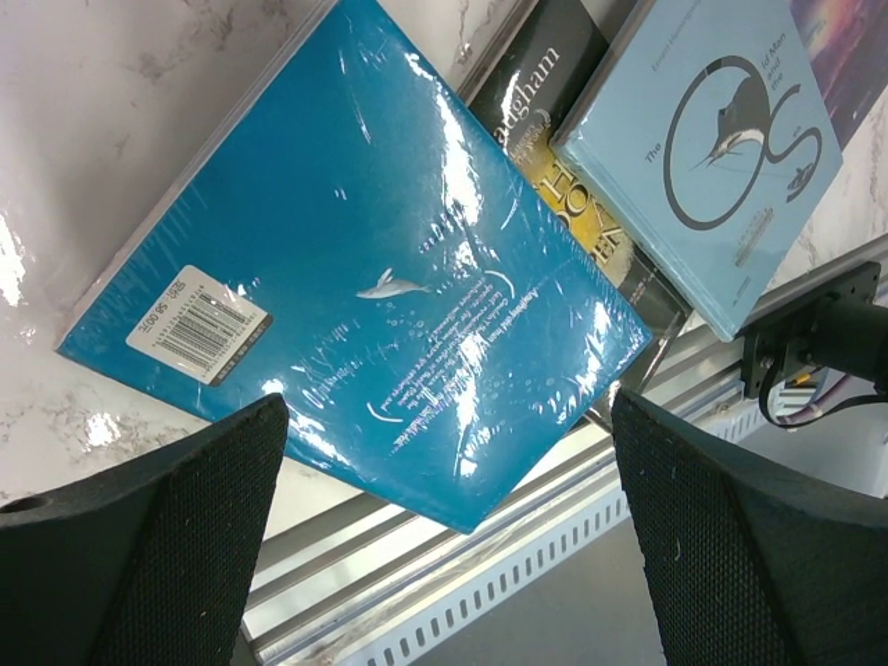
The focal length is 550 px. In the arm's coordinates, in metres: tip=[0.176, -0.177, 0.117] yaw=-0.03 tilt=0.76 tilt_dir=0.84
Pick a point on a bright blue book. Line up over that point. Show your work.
Bright blue book: pixel (353, 257)
Spot straight below the gripper: (346, 331)
Gap right in the picture ≈ 0.002 m
Gap up in the picture ≈ 0.029 m
Picture right, in the arm's axes = (cos(yaw), sin(yaw)) = (cos(-0.03), sin(-0.03)) = (1.000, -0.030)
Picture up, in the arm's axes = (-sin(yaw), cos(yaw)) = (0.030, 1.000)
Move = gap right × picture right + gap up × picture up = 0.002 × (1.000, -0.030) + 0.029 × (0.030, 1.000) = (0.003, 0.029) m
New position = tip + move = (0.176, -0.177) + (0.003, 0.029) = (0.179, -0.148) m
Length of the move = √(0.003² + 0.029²) = 0.029 m
Lined up already (within 0.02 m)? 0.029 ≥ 0.02, so no
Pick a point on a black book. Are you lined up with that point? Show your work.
Black book: pixel (529, 79)
Spot straight below the gripper: (346, 331)
Gap right in the picture ≈ 0.096 m
Gap up in the picture ≈ 0.096 m
Picture right, in the arm's axes = (cos(yaw), sin(yaw)) = (cos(-0.03), sin(-0.03)) = (1.000, -0.030)
Picture up, in the arm's axes = (-sin(yaw), cos(yaw)) = (0.030, 1.000)
Move = gap right × picture right + gap up × picture up = 0.096 × (1.000, -0.030) + 0.096 × (0.030, 1.000) = (0.099, 0.093) m
New position = tip + move = (0.176, -0.177) + (0.099, 0.093) = (0.275, -0.084) m
Length of the move = √(0.099² + 0.093²) = 0.136 m
Lined up (within 0.02 m)? 0.136 ≥ 0.02, so no
